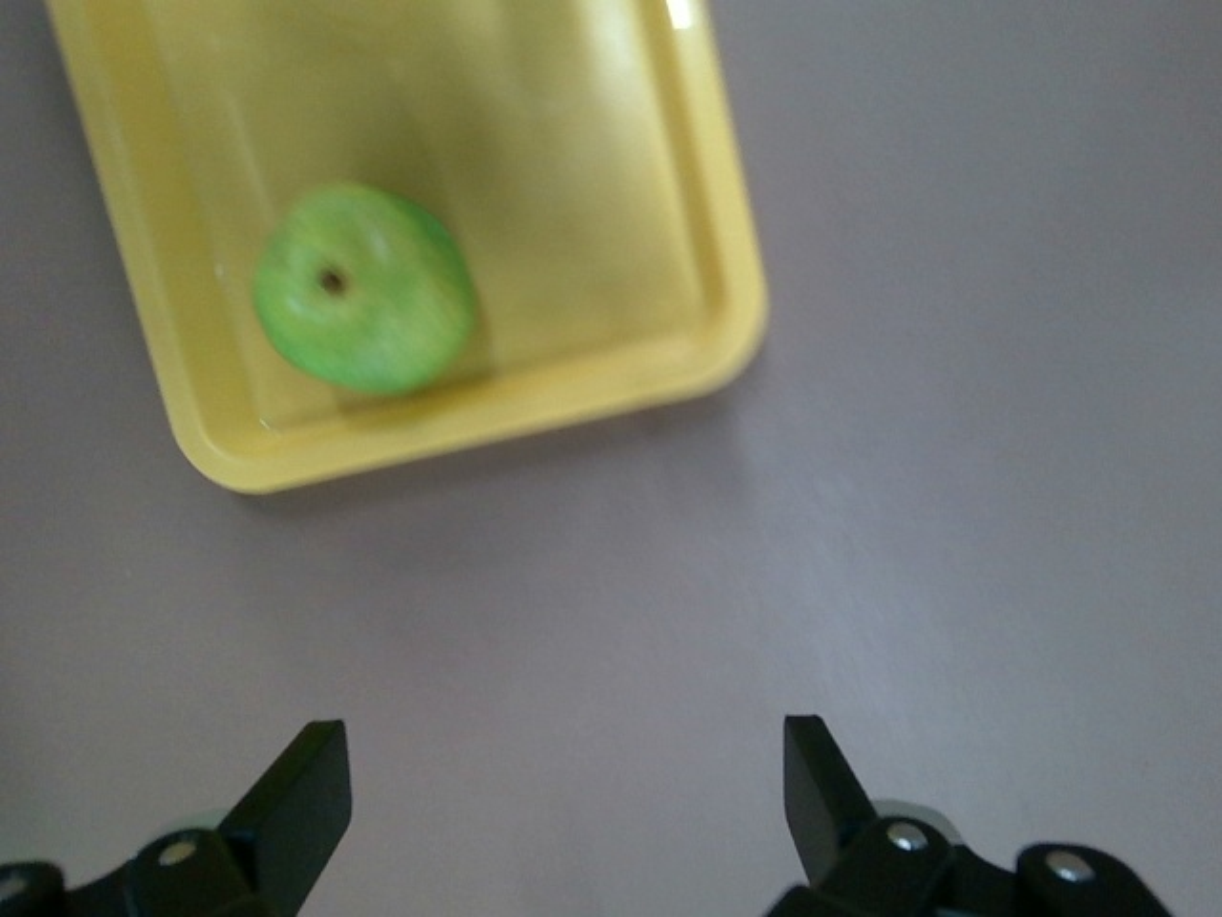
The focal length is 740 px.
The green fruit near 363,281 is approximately 3.0 inches in width.
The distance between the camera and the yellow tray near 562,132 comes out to 12.4 inches.
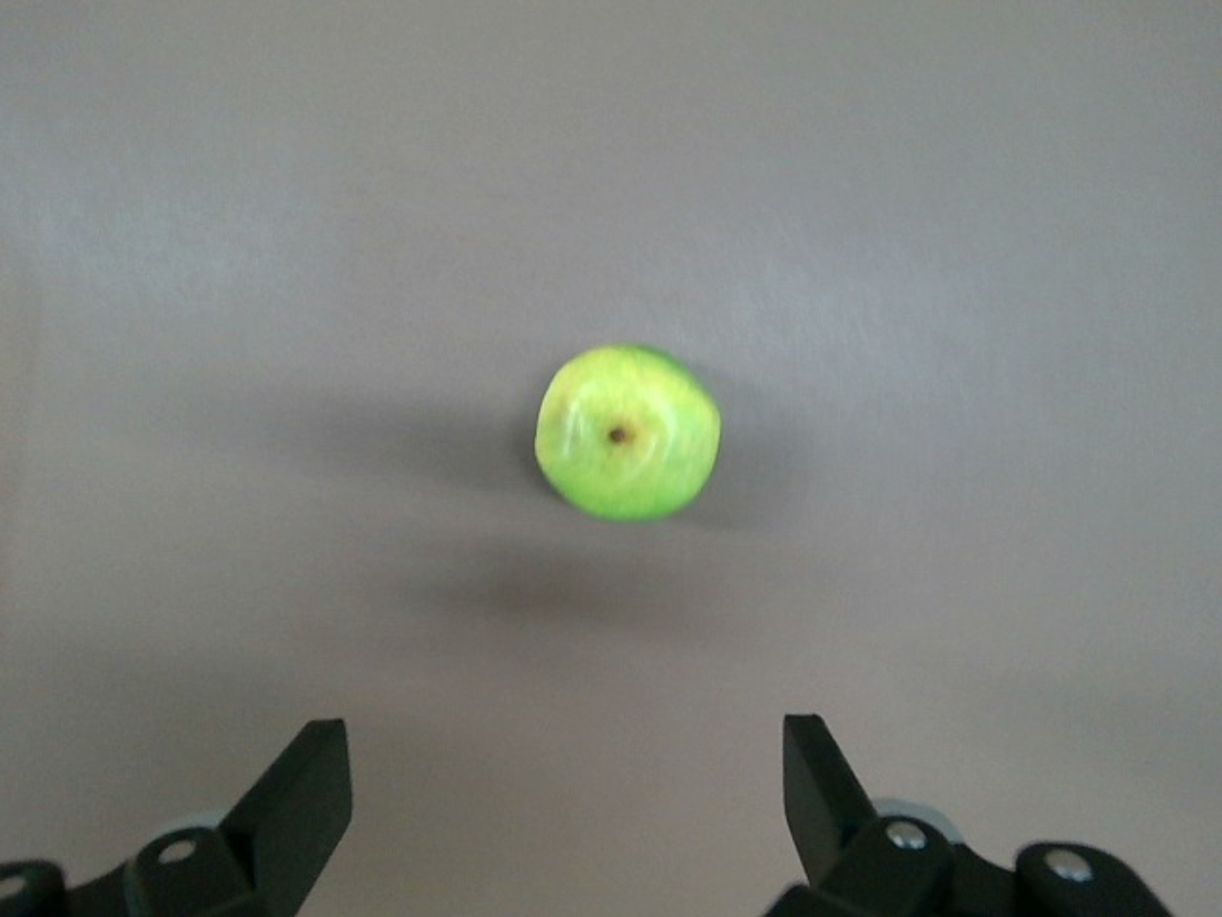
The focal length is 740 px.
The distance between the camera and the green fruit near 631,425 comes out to 11.4 inches.
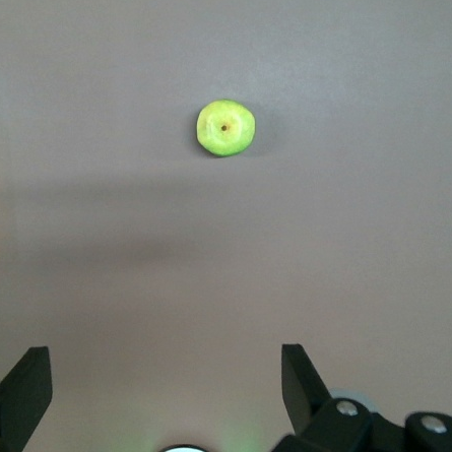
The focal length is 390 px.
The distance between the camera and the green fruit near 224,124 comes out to 19.8 inches.
